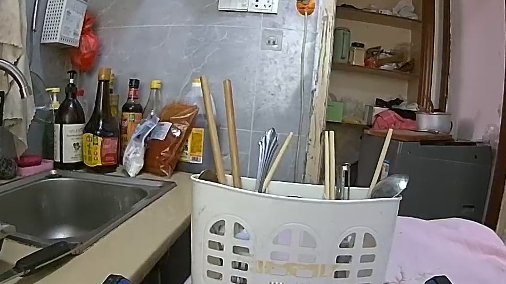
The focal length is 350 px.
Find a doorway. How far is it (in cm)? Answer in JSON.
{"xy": [432, 63], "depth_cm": 201.6}
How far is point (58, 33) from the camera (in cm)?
73.2
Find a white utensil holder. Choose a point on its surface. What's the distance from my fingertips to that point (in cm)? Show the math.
Where the fingertips would meet: at (273, 270), depth ≈ 13.1 cm
White utensil holder: at (273, 259), depth ≈ 27.7 cm
Forward = object depth - fingertip depth = 27.7 - 13.1 = 14.6 cm
Right of the fingertips ≈ 0.0 cm
Down from the fingertips ≈ 2.9 cm
Distance = √(forward² + right² + down²) = √(14.6² + 0.0² + 2.9²) = 14.9 cm
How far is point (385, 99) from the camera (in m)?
2.221
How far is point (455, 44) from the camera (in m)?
1.780
